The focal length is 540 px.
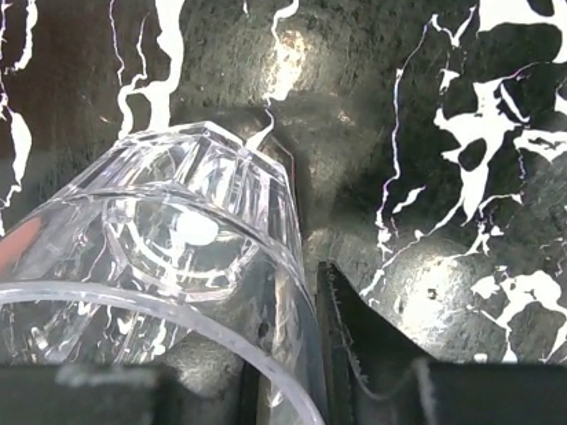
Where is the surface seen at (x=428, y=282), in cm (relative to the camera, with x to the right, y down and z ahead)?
(4.5, 2.2, 16.7)

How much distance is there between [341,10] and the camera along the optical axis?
0.480ft

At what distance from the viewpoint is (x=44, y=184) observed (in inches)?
8.00

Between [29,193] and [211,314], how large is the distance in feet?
0.47

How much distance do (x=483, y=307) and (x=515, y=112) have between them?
0.06 meters

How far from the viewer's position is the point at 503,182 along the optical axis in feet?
0.49

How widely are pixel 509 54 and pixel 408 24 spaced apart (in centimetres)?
2.8

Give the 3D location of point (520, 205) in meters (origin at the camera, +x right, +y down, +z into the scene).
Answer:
(0.067, -0.002, 0.150)

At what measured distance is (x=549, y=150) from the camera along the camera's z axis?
5.58 inches

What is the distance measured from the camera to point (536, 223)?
0.15 metres

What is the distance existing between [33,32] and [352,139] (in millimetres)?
114

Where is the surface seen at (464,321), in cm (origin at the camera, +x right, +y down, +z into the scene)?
(5.7, 3.4, 16.8)

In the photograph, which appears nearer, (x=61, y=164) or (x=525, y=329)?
(x=525, y=329)

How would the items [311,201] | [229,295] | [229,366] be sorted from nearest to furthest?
1. [229,366]
2. [229,295]
3. [311,201]

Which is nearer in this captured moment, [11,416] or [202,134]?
[11,416]

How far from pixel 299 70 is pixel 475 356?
106 millimetres

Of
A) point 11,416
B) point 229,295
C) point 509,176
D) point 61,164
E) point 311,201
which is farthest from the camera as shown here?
point 61,164

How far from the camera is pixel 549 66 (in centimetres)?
13.5

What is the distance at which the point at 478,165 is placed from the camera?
149mm

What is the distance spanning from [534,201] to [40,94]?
165 mm

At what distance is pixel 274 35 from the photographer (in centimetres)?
15.5

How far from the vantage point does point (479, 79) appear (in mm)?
141
